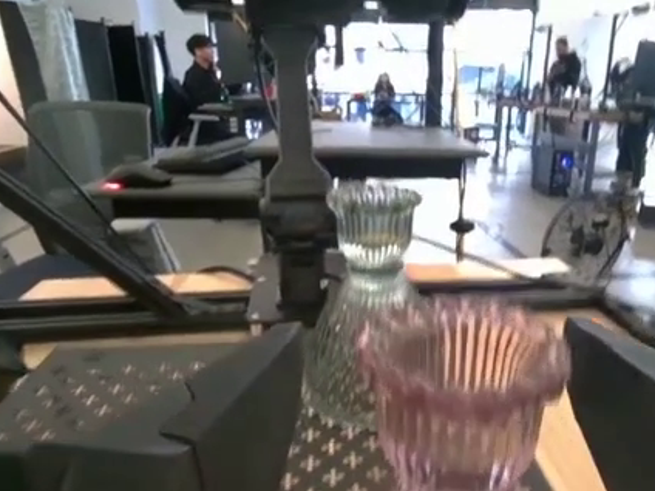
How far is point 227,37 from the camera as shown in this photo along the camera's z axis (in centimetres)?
394.9

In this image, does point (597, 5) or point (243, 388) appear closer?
point (243, 388)

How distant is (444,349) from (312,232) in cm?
45.5

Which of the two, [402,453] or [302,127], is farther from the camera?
[302,127]

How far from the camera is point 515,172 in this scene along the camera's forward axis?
17.575ft

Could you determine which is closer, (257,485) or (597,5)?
(257,485)

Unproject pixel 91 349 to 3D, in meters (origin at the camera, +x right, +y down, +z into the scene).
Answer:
(-0.122, 0.055, 0.276)

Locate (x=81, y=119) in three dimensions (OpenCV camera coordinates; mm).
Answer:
(-940, -484, 2057)

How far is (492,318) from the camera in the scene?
95 mm

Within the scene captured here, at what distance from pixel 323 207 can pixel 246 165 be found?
71.9cm

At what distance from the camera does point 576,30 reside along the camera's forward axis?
4.76 metres

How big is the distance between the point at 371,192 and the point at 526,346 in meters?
0.13

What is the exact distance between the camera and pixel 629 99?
4.12 metres

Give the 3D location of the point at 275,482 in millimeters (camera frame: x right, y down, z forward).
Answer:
(-9, 41, 88)

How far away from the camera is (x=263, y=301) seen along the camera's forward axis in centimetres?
59.9

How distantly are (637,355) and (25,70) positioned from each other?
5.70 metres

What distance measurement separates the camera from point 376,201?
20.2cm

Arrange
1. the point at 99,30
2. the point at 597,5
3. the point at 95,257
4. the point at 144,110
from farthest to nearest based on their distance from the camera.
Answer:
the point at 99,30, the point at 597,5, the point at 144,110, the point at 95,257

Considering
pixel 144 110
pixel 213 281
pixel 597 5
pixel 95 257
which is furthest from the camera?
pixel 597 5

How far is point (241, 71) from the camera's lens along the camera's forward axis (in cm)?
401.3

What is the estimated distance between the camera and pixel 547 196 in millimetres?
4595

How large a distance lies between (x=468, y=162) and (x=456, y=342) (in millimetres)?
928

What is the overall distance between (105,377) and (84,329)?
36.1 cm
